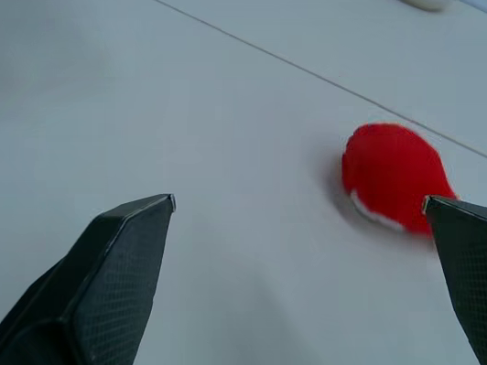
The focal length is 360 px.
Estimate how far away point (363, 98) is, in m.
0.298
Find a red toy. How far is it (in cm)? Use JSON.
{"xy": [389, 172], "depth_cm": 18.5}
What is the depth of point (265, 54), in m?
0.298
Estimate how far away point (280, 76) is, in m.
0.283
